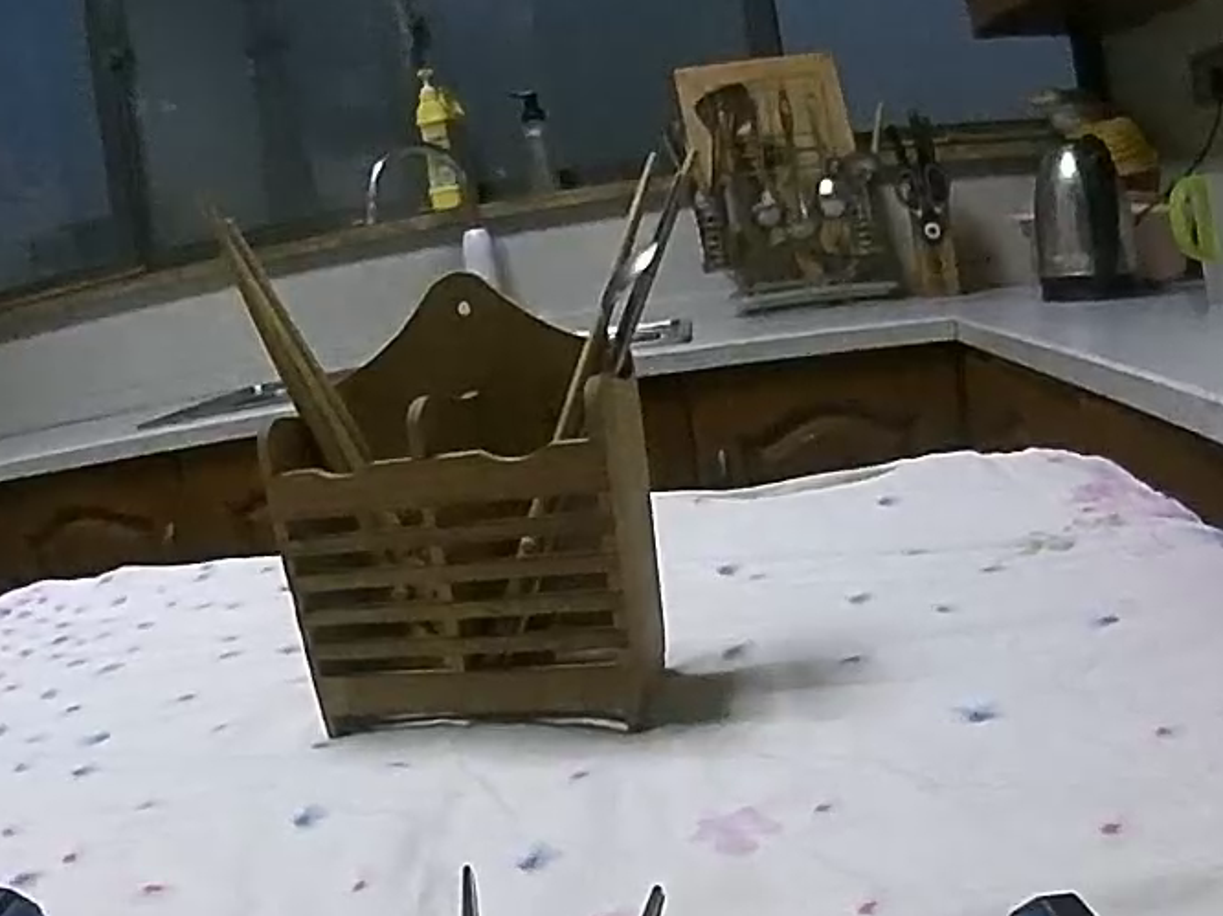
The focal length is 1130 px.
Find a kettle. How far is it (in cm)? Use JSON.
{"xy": [1078, 201], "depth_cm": 132.7}
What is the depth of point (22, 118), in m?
2.19
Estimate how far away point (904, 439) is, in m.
1.42
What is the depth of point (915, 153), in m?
1.68
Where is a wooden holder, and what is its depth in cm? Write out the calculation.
Position in the image: (476, 573)
Edge pixels: (436, 283), (479, 718)
Span in the image = √((479 − 436)² + (718 − 283)²) = 437 px
Real span ≈ 19.2 cm
Distance = focal length × real span ÷ span in the image = 1130 × 19.2 ÷ 437 = 49.6 cm
